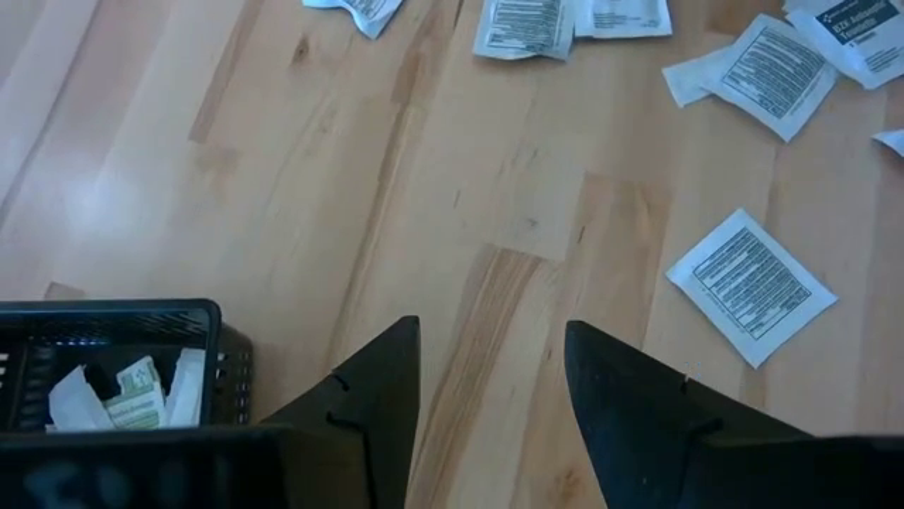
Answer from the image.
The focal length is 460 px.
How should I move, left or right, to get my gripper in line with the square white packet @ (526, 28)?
Right
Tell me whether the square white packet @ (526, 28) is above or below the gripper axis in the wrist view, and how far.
8.8cm up
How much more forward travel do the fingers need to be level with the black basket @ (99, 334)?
About 9.0cm
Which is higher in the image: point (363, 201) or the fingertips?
Point (363, 201)
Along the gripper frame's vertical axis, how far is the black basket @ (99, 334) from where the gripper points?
5.0cm down
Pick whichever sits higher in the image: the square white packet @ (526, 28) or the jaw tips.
The square white packet @ (526, 28)
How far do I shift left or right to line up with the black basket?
17.7cm to the left
